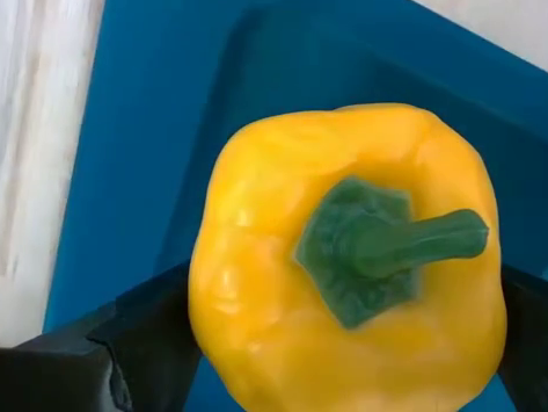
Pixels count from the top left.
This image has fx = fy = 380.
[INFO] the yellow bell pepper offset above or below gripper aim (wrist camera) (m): up by 0.024
